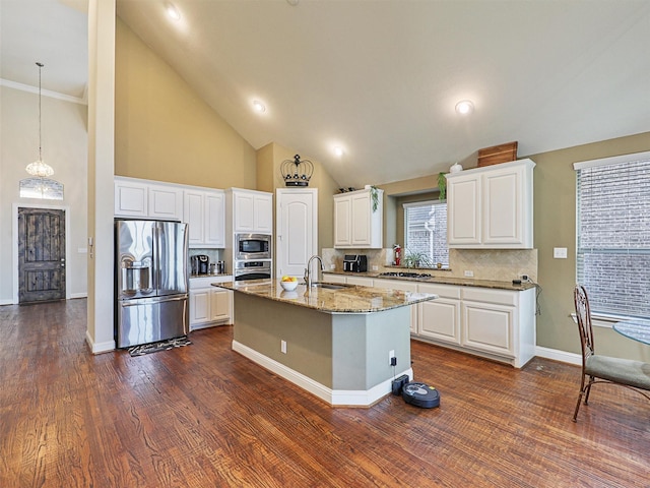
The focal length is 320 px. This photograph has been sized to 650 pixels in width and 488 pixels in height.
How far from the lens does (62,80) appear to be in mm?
6656

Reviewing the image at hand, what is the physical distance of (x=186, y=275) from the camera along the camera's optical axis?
4.58m

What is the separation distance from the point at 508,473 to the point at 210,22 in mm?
5374

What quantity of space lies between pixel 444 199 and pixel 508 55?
6.40ft

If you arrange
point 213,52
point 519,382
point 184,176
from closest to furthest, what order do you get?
point 519,382
point 213,52
point 184,176

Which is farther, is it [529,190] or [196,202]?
[196,202]

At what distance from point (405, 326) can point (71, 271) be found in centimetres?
813

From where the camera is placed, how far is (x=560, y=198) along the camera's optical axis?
3635 mm

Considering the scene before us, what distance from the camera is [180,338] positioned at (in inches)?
178

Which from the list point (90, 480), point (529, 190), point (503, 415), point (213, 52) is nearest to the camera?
point (90, 480)

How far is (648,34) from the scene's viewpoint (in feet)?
8.33

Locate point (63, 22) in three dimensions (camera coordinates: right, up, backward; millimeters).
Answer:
(-4079, 3446, -4973)

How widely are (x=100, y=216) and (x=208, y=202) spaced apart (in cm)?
164

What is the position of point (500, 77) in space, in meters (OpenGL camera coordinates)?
(1.77, 1.68, -3.22)

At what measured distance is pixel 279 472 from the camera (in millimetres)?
1837

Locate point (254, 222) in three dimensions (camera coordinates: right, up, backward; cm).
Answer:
(-121, 37, -547)

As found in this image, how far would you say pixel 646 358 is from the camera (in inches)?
125

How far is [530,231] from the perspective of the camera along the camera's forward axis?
3.70 meters

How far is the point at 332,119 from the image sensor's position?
471cm

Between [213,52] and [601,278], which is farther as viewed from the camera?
[213,52]

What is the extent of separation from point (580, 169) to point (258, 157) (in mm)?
4988

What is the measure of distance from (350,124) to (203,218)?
2.76 metres
